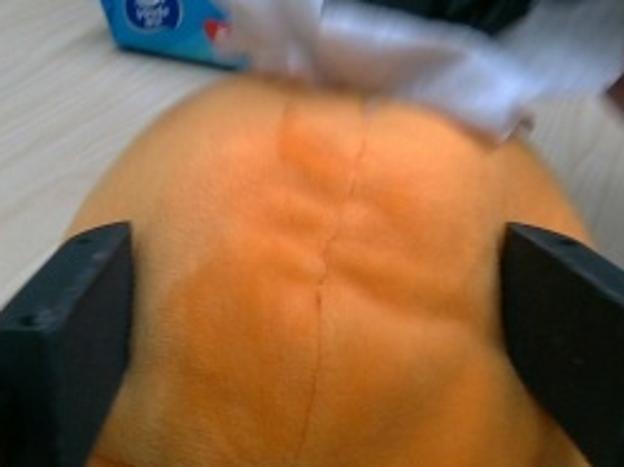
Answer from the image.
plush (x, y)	(327, 336)
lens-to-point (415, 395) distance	7.6 centimeters
